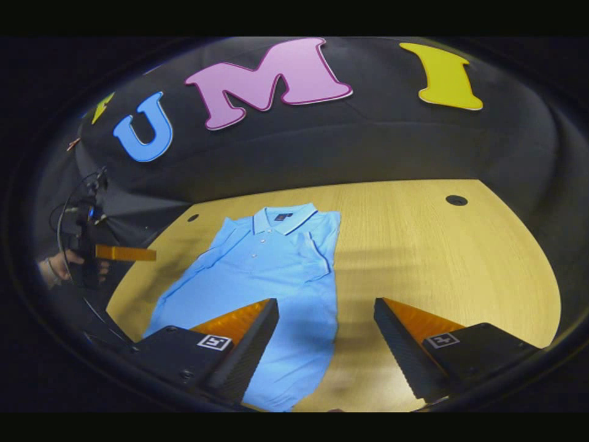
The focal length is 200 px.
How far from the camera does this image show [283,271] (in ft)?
1.17

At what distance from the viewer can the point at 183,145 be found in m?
0.52

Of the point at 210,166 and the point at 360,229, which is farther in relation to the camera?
the point at 210,166

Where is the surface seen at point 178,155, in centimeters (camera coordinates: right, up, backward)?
(-38.2, 25.0, -55.2)

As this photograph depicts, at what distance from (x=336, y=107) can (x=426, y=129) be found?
0.22 metres

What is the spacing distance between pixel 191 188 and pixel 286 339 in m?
0.69

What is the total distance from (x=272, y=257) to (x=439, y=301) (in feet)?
1.03

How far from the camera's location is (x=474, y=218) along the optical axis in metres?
0.31

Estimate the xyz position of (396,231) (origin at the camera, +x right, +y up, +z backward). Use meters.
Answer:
(0.200, -0.019, -0.361)

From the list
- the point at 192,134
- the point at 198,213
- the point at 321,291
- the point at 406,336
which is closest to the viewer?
the point at 406,336

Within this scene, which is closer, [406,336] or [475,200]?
[406,336]

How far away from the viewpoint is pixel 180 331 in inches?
2.93

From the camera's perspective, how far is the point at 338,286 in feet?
0.95

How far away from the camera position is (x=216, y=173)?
622 mm

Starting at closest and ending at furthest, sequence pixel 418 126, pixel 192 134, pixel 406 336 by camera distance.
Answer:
pixel 406 336 < pixel 418 126 < pixel 192 134

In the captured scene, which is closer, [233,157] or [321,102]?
[321,102]

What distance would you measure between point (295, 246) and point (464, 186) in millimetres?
503

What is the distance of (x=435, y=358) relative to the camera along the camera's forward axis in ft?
0.16

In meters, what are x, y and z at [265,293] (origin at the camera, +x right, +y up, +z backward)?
(-0.050, -0.136, -0.318)

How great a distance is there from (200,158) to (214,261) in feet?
1.20

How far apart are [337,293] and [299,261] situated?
0.348 ft

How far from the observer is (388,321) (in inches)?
3.90

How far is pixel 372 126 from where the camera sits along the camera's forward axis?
40.3cm
